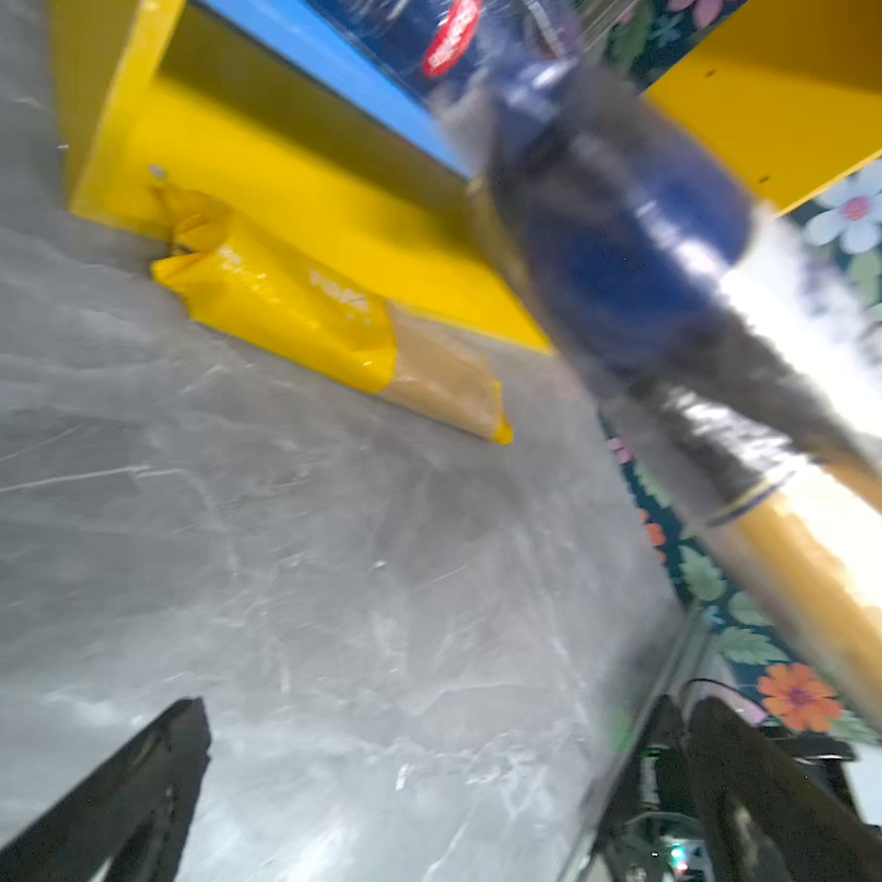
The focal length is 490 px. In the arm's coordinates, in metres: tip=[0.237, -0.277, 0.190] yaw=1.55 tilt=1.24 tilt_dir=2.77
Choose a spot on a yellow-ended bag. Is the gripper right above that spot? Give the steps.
Yellow-ended bag: at (252, 286)
Spot straight below the gripper: (131, 785)
Error right in the image ≈ -0.029 m (as if seen from straight overhead; perspective puts the point's pixel right of the landing spot)
Error up in the image ≈ 0.214 m
Image right, in the arm's axes = (cos(yaw), sin(yaw)) = (cos(1.55), sin(1.55)) = (0.021, 1.000)
Image up, in the arm's axes = (-sin(yaw), cos(yaw)) = (-1.000, 0.021)
Move = error right × image right + error up × image up = -0.029 × (0.021, 1.000) + 0.214 × (-1.000, 0.021) = (-0.215, -0.025) m
New position = tip + move = (0.237, -0.277) + (-0.215, -0.025) = (0.022, -0.302) m
Length of the move = √((-0.215)² + (-0.025)²) = 0.216 m
Lined up (within 0.02 m)? 0.216 ≥ 0.02, so no
